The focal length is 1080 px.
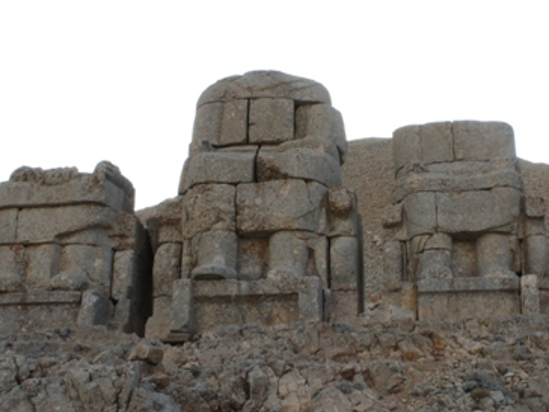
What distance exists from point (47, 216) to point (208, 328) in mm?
2544

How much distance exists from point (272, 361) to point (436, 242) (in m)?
3.13

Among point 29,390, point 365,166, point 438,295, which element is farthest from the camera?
point 365,166

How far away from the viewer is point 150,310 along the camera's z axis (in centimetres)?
1285

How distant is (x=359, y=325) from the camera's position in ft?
34.2

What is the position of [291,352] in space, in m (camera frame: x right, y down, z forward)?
(0.16, 1.32, 9.74)

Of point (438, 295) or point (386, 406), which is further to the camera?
point (438, 295)

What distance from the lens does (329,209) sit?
12.2m

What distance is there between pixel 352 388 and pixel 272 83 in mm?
5418

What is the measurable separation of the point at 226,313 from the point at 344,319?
4.07ft

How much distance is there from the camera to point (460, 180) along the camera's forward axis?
12.2 meters

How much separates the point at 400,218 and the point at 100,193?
11.2ft

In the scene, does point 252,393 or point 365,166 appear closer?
point 252,393

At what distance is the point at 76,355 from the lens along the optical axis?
9741mm

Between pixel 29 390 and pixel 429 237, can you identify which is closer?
pixel 29 390

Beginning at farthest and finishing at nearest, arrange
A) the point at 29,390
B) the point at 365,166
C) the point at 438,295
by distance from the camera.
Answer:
the point at 365,166 → the point at 438,295 → the point at 29,390

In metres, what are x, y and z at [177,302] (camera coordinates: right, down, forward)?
(-1.00, 1.00, 11.29)

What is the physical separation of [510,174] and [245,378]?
4603 millimetres

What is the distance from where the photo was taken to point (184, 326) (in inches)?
439

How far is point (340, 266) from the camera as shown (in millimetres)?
11862

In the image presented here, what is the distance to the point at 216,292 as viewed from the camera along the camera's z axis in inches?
450

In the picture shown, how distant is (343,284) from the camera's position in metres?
11.8

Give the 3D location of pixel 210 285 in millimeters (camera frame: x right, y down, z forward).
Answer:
(-668, 841, 11472)
